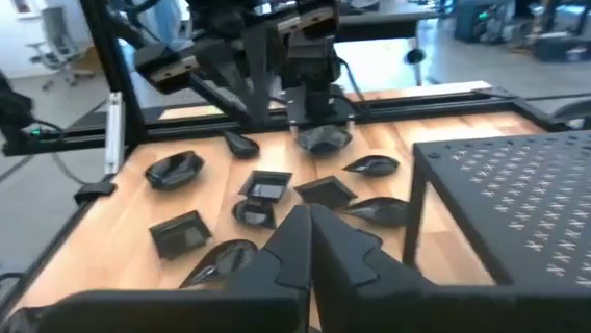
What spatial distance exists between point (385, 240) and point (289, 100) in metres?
0.41

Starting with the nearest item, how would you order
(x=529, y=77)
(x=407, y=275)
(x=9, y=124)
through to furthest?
1. (x=407, y=275)
2. (x=9, y=124)
3. (x=529, y=77)

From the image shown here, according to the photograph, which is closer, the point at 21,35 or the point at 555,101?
the point at 555,101

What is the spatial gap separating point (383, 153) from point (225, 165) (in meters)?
0.26

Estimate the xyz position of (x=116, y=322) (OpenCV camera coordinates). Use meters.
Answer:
(-0.019, 0.016, 0.034)

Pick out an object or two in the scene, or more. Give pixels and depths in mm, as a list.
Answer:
- plate [324,137]: 564 mm

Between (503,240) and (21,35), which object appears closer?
(503,240)

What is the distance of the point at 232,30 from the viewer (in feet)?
0.90

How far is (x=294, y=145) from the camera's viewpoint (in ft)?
1.95

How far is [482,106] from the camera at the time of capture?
64.8 centimetres

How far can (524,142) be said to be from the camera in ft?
0.90

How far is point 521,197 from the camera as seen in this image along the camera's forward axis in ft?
0.71

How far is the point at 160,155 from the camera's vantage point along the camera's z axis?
60.2 centimetres

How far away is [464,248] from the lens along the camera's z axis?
1.198 feet

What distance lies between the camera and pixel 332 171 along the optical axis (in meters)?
0.51

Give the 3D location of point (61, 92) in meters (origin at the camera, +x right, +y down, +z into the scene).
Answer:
(-2.864, -0.913, 3.955)

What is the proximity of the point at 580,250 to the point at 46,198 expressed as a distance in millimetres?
2556

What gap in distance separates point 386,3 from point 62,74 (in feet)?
15.52
